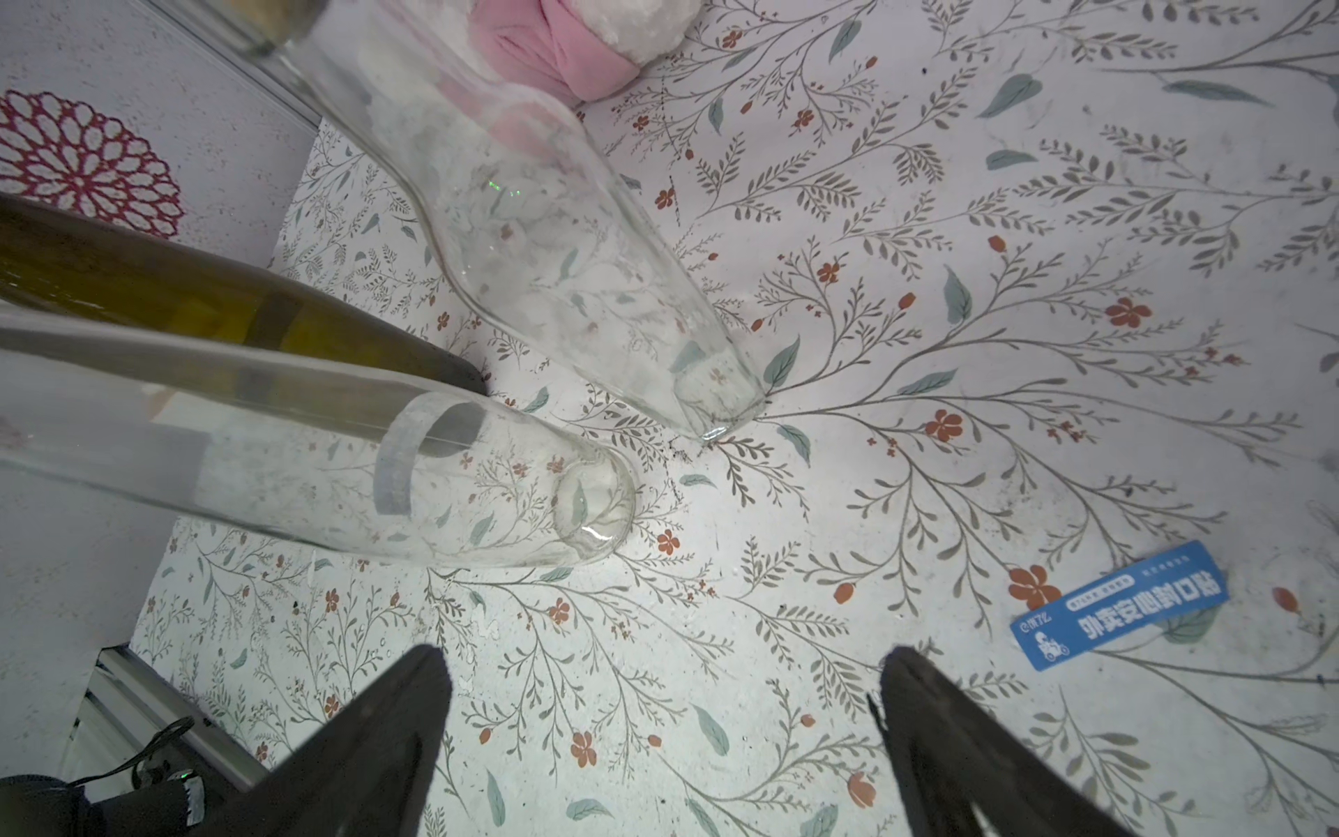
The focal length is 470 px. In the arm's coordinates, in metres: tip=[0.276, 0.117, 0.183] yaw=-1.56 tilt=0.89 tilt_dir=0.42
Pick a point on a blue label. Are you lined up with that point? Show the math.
Blue label: at (1118, 606)
Going straight down, the gripper lands at: (816, 620)
Gap right in the picture ≈ 0.124 m
Gap up in the picture ≈ 0.010 m
Picture right, in the arm's axes = (cos(yaw), sin(yaw)) = (cos(-1.56), sin(-1.56)) = (0.011, -1.000)
Picture up, in the arm's axes = (-sin(yaw), cos(yaw)) = (1.000, 0.011)
Move = gap right × picture right + gap up × picture up = 0.124 × (0.011, -1.000) + 0.010 × (1.000, 0.011) = (0.011, -0.124) m
New position = tip + move = (0.276, 0.117) + (0.011, -0.124) = (0.287, -0.007) m
Length of the move = √(0.011² + (-0.124)²) = 0.124 m
Lined up (within 0.02 m)? 0.124 ≥ 0.02, so no
